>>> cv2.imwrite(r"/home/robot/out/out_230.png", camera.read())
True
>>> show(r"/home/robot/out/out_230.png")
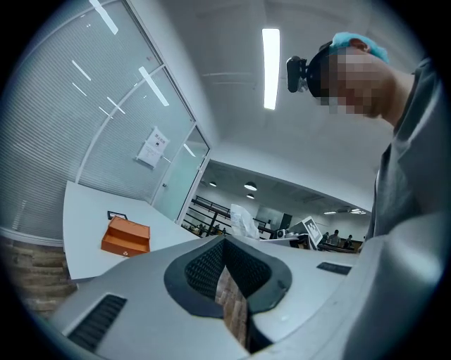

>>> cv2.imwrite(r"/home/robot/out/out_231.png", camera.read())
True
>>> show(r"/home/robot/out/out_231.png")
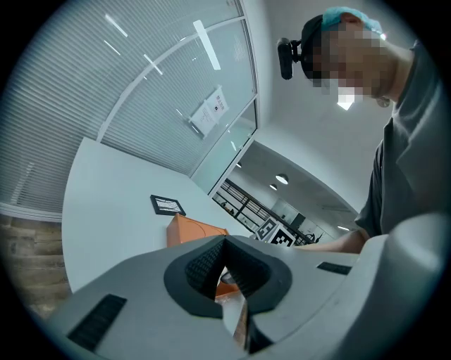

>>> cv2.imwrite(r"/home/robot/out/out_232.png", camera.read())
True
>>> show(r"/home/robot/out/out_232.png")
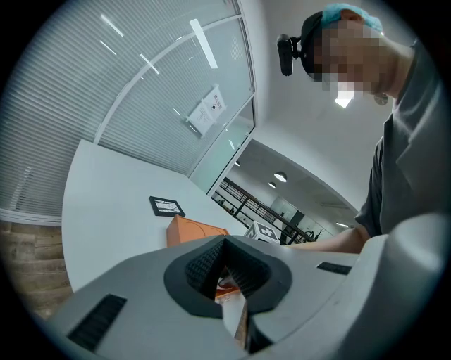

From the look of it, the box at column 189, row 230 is 0.32 m from the camera.
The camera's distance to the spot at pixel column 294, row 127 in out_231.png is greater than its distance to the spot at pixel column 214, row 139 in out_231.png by 0.88 m.
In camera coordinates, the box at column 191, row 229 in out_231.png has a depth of 0.33 m.
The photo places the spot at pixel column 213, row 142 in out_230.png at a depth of 2.68 m.
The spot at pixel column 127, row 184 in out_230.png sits 1.03 m from the camera.
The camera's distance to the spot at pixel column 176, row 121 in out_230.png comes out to 1.45 m.
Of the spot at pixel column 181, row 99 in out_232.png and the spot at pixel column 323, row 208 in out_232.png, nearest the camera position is the spot at pixel column 181, row 99 in out_232.png.
